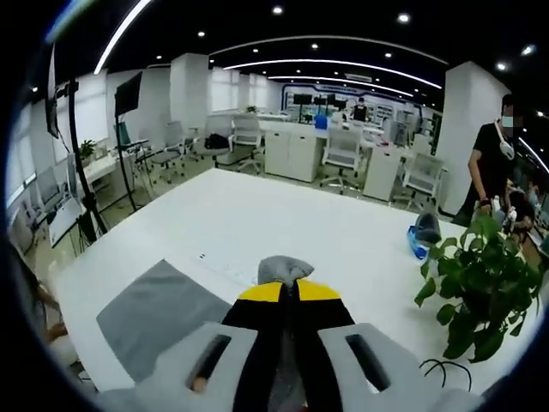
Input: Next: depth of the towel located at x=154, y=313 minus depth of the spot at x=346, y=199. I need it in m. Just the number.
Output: -0.54
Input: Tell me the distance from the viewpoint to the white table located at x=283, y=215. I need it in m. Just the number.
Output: 0.71
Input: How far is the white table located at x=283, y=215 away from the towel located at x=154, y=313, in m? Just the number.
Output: 0.57
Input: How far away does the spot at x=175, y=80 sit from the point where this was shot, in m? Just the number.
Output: 3.02
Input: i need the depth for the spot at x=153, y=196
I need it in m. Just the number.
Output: 2.10
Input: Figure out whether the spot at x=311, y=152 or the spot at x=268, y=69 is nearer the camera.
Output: spot at x=311, y=152
